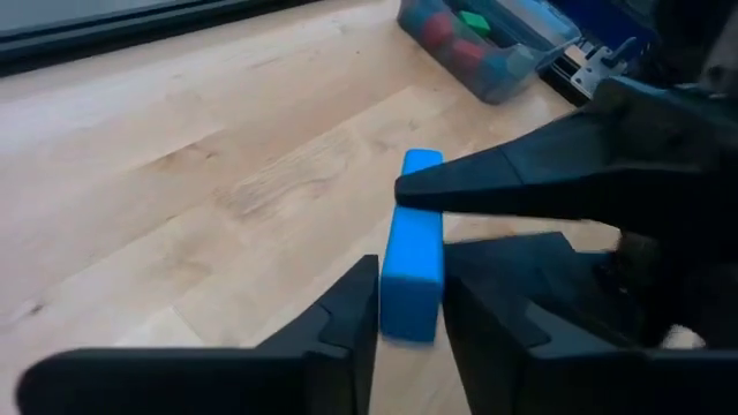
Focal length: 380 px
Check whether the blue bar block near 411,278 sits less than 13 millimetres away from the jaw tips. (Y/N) N
